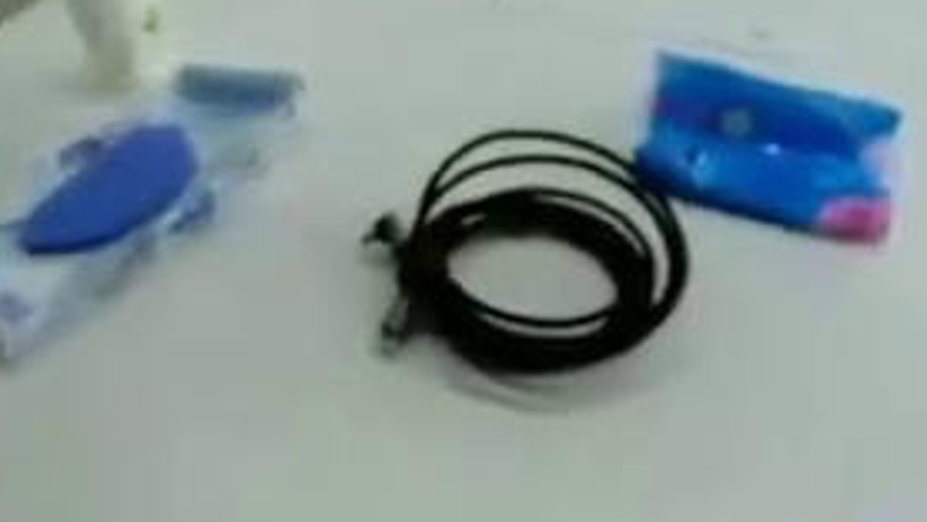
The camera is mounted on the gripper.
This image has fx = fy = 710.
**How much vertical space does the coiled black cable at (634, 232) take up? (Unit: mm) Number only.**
17

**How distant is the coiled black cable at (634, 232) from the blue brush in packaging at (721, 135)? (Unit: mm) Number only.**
81

